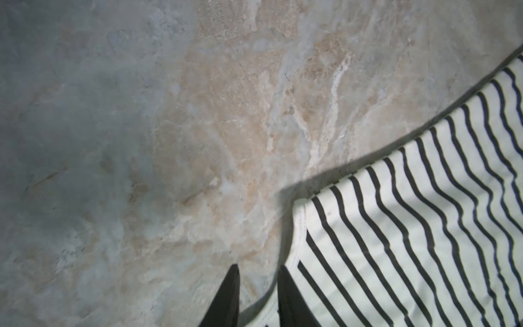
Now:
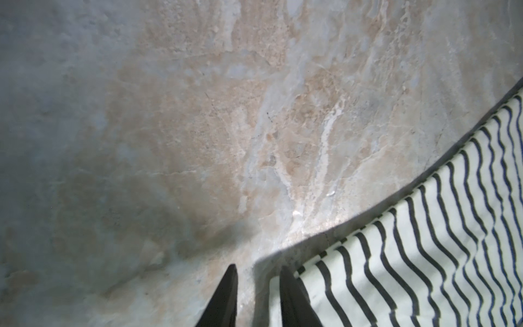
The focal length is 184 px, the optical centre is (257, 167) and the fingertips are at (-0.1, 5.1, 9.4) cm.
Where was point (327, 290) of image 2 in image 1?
[340, 212]
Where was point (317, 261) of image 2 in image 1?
[331, 186]
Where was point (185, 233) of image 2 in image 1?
[231, 164]
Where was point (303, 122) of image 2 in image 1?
[314, 79]
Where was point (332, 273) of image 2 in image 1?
[344, 197]
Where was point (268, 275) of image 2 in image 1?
[292, 199]
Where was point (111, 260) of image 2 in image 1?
[186, 180]
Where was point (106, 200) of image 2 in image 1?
[181, 140]
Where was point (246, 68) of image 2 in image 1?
[267, 41]
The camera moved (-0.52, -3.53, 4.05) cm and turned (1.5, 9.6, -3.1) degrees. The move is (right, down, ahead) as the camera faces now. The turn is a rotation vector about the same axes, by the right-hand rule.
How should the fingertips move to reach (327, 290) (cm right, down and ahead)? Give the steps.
In image 1: (340, 212)
Lens distortion: small
With the camera's turn undone = (340, 212) rotated by (-1.5, -9.6, 3.1) degrees = (303, 218)
Disparity in y = 218 - 290 = -72 px
Pixels from centre = 218 - 167 = 51 px
Depth = (focal length * move down - pixels from centre * move ahead) / disparity = (184 * (-3.53) - 51 * 4.05) / (-72) = (-649.52 - 206.55) / (-72) = -856.07 / (-72) = 11.9 cm
Right of the camera ≈ 4.5 cm
Down from the camera ≈ 7.5 cm
From the fingertips = (right, down, depth) - fingertips = (4.5, 7.5, 11.9) - (-0.1, 5.1, 9.4) = (4.6, 2.4, 2.5) cm
Between the fingers? no
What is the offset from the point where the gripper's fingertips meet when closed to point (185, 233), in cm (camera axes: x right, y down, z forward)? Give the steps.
In image 1: (231, 164)
Lens distortion: small
With the camera's turn undone = (231, 164) rotated by (-1.5, -9.6, 3.1) degrees = (199, 166)
Disparity in y = 166 - 233 = -67 px
Pixels from centre = 166 - 167 = -1 px
Depth = (focal length * move down - pixels from centre * move ahead) / disparity = (184 * (-3.53) - (-1) * 4.05) / (-67) = (-649.52 - (-4.05)) / (-67) = -645.47 / (-67) = 9.6 cm
Right of the camera ≈ -3.8 cm
Down from the camera ≈ 3.2 cm
From the fingertips = (right, down, depth) - fingertips = (-3.8, 3.2, 9.6) - (-0.1, 5.1, 9.4) = (-3.7, -1.9, 0.2) cm
Between the fingers? maybe
